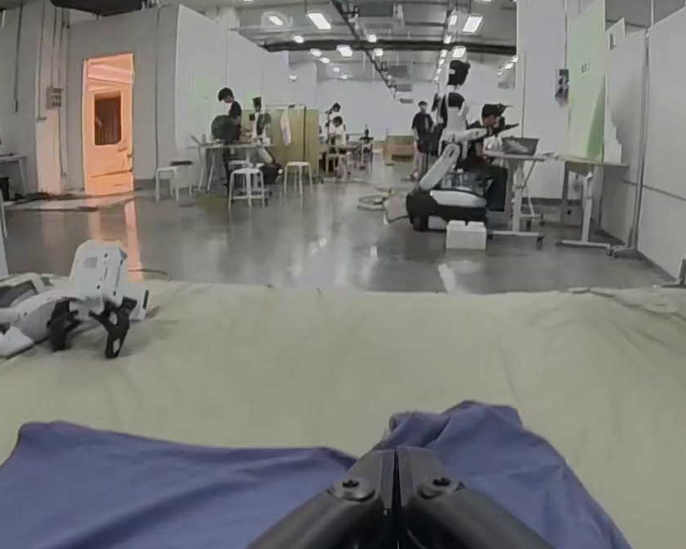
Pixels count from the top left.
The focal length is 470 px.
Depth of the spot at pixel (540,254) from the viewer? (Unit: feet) 10.7 ft
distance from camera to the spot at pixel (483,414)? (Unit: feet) 1.6 ft
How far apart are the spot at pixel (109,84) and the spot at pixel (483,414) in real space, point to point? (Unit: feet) 26.0 ft
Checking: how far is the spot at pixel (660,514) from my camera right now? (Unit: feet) 1.2 ft
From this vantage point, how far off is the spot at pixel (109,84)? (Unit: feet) 21.7 ft
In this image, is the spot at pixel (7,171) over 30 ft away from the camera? no
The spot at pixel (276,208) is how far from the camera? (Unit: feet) 17.1 ft
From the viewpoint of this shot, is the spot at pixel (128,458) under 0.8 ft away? no
